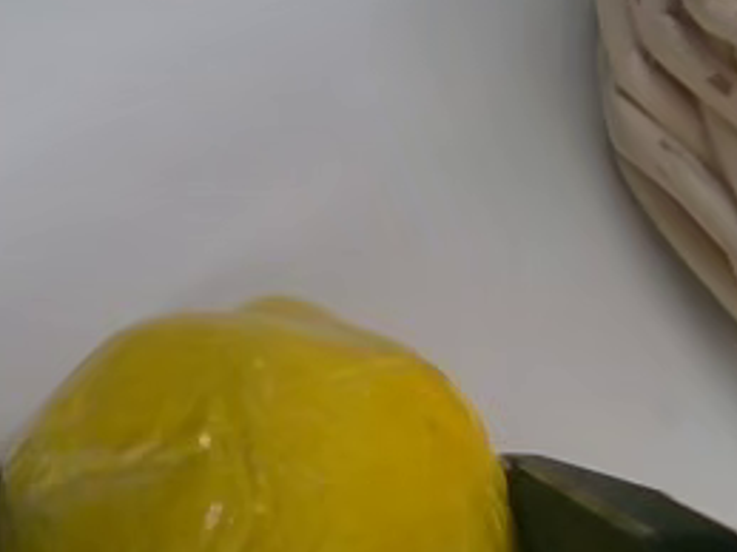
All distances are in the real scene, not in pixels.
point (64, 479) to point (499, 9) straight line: 0.13m.
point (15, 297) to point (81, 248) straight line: 0.01m.
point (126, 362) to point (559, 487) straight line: 0.03m.
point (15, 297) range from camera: 0.15m.
